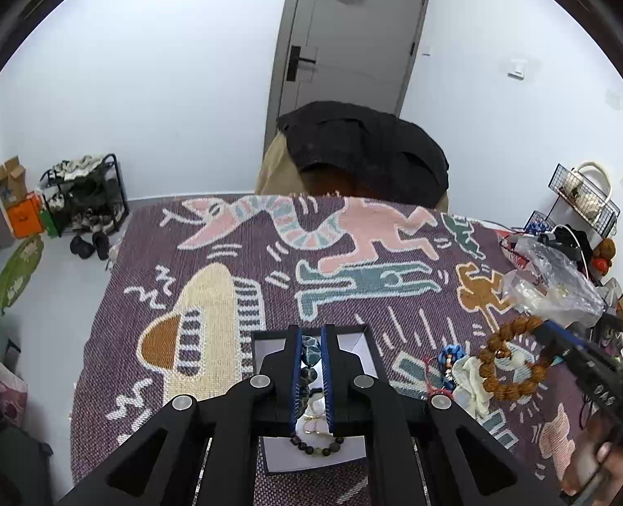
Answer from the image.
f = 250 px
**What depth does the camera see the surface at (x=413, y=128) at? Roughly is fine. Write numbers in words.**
twenty-five inches

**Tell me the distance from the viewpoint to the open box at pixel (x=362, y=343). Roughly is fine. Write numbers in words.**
nine inches

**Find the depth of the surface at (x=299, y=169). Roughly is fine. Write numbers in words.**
twenty-two inches

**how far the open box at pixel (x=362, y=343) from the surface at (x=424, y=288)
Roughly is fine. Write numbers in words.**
seven inches

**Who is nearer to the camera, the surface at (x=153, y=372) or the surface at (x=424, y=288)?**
the surface at (x=153, y=372)

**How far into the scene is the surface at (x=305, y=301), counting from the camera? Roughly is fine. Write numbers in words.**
twelve inches

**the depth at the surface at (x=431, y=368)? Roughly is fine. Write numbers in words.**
ten inches

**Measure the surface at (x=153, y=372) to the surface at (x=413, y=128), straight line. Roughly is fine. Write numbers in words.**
thirty-one inches

